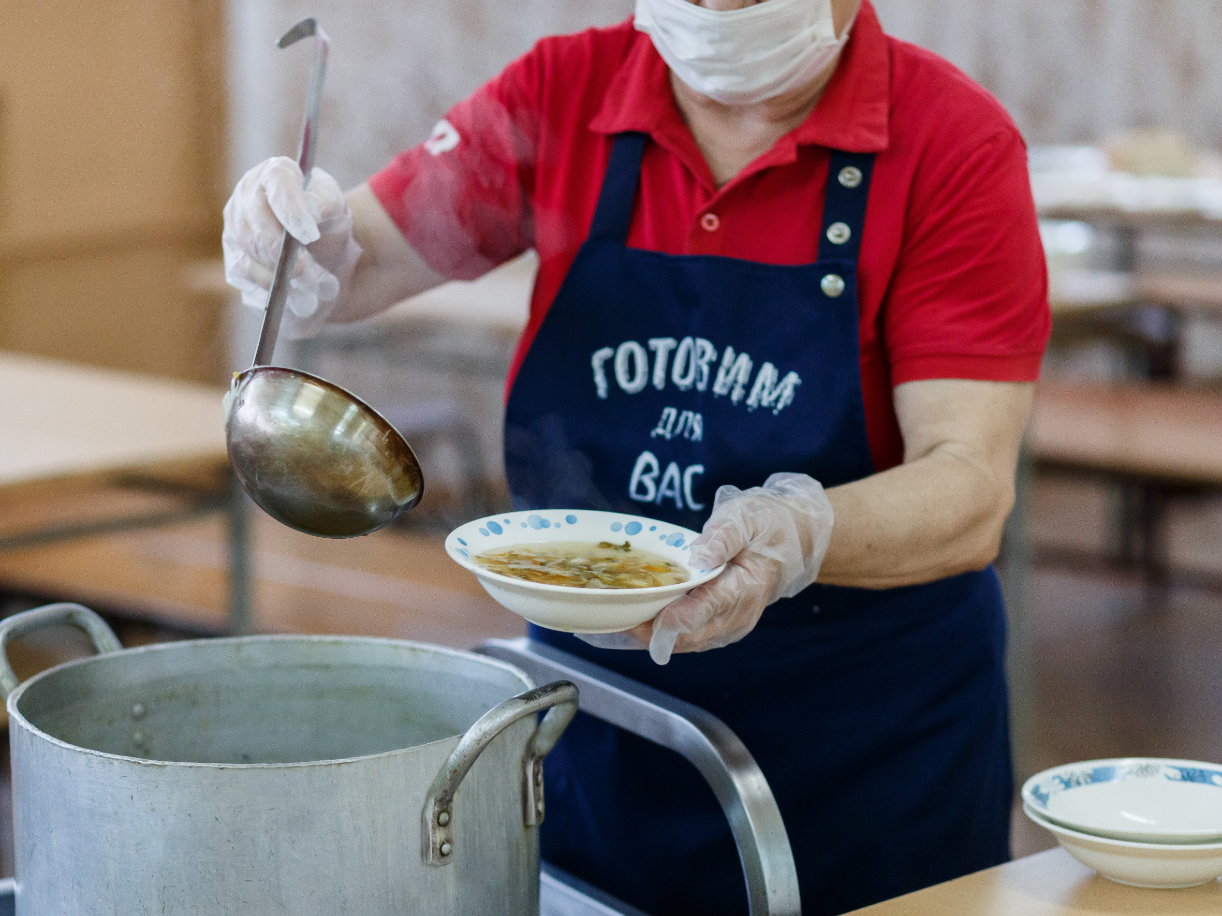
| the white soup bowl @ (576, 599) end-to-end length | 0.19 metres |
| the white soup bowl @ (576, 599)–the wooden bench @ (281, 584) distance | 3.06 metres |
| the metal ladle overall length | 0.36 metres |
